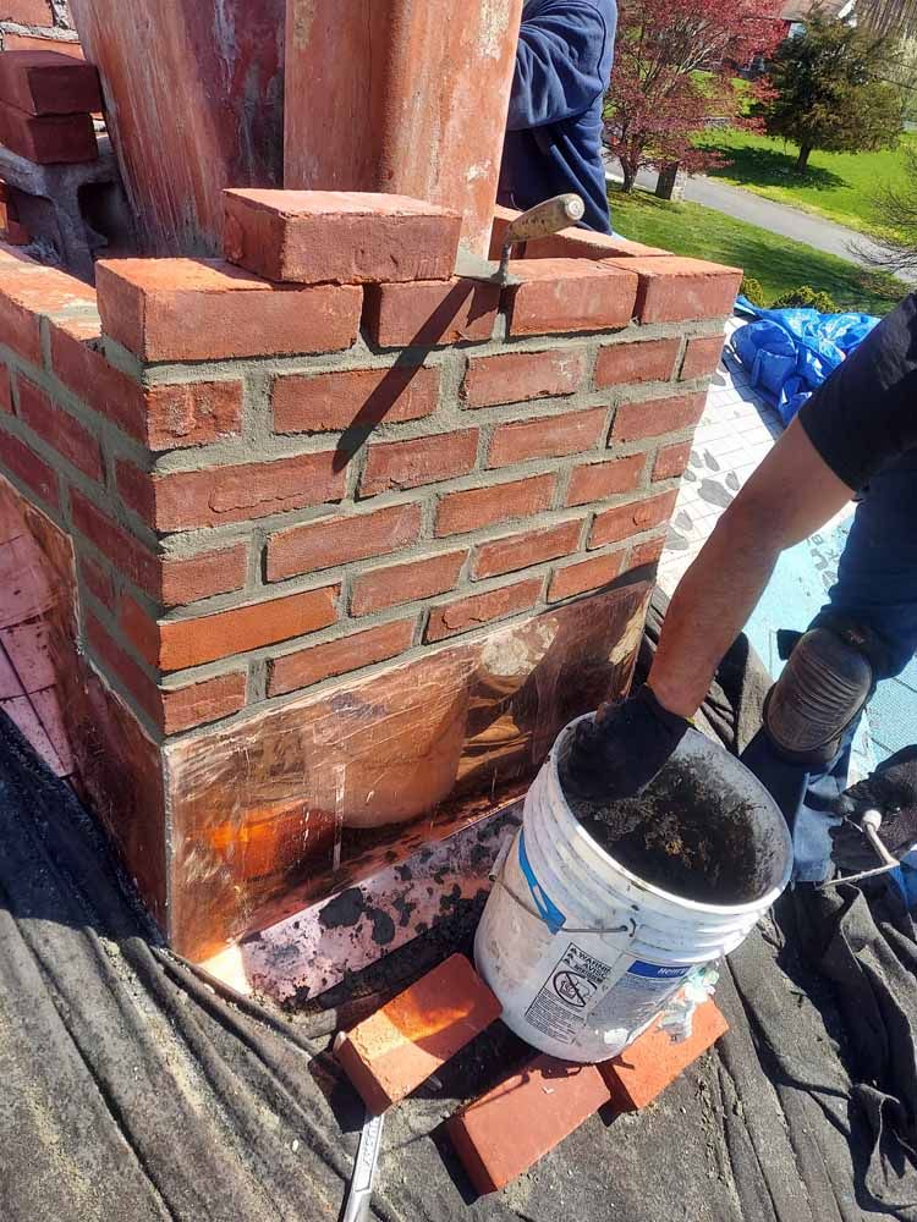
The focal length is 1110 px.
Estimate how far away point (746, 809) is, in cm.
130.1
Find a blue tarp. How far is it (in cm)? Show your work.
Pixel: (795, 350)
Edge pixels: (743, 364), (878, 320)
Size in the image = √((878 - 743)² + (364 - 320)²) = 142 px
Real size ≈ 39.8 cm
Distance from the camera = focal length · real size / size in the image = 1110 · 39.8 / 142 = 311.1 cm
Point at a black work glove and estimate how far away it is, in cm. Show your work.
Pixel: (620, 749)
Edge pixels: (565, 792), (673, 713)
Size in the image = √((673 - 565)² + (792 - 713)²) = 134 px
Real size ≈ 14.7 cm
Distance from the camera = focal length · real size / size in the image = 1110 · 14.7 / 134 = 121.8 cm
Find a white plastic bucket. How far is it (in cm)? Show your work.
Pixel: (609, 918)
Edge pixels: (501, 1001), (768, 793)
Size in the image = √((768 - 501)² + (1001 - 793)²) = 338 px
Real size ≈ 34.7 cm
Distance from the camera = focal length · real size / size in the image = 1110 · 34.7 / 338 = 114.0 cm
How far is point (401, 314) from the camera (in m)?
0.950
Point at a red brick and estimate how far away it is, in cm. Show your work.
Pixel: (218, 310)
Edge pixels: (100, 301), (357, 323)
Size in the image = √((357 - 100)² + (323 - 301)²) = 258 px
Real size ≈ 19.9 cm
Distance from the camera = focal length · real size / size in the image = 1110 · 19.9 / 258 = 85.6 cm
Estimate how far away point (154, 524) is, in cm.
89.8
